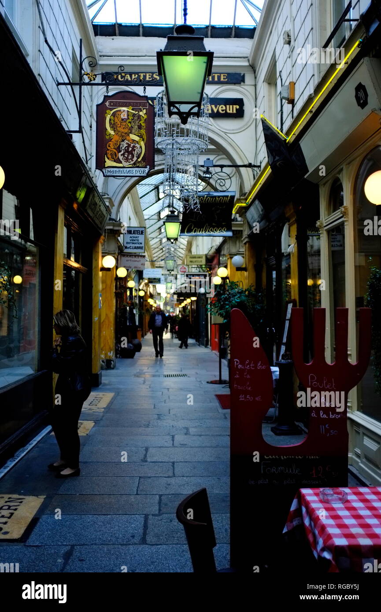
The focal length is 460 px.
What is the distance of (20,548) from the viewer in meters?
3.38

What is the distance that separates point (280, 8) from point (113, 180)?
6.92 metres

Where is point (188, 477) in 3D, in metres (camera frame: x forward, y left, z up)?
(4.91, 0.02, -1.84)

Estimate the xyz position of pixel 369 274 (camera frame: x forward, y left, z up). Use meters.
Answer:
(5.21, -2.03, 0.36)

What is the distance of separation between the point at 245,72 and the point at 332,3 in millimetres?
6373

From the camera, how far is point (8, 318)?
586 cm

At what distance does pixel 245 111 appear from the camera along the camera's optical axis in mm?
12797

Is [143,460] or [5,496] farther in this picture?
[143,460]

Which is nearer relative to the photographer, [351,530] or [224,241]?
[351,530]

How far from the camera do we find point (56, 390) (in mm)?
4988

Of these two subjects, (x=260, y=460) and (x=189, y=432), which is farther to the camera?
(x=189, y=432)

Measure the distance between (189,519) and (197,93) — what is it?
4329 mm

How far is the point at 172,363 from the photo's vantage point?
16250 millimetres

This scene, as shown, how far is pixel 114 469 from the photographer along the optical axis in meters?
5.16

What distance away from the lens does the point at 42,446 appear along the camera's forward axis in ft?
19.9

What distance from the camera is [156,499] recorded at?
14.3 ft

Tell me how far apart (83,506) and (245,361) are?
91.1 inches

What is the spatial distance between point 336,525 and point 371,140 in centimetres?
402

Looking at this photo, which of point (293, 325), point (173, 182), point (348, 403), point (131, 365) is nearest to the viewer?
point (293, 325)

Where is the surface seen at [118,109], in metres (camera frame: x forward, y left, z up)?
(8.12, 1.27, 3.47)

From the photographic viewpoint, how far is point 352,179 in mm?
5391

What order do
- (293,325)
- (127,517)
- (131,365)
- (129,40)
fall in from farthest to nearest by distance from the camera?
1. (131,365)
2. (129,40)
3. (127,517)
4. (293,325)

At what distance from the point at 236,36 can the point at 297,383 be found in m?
10.3
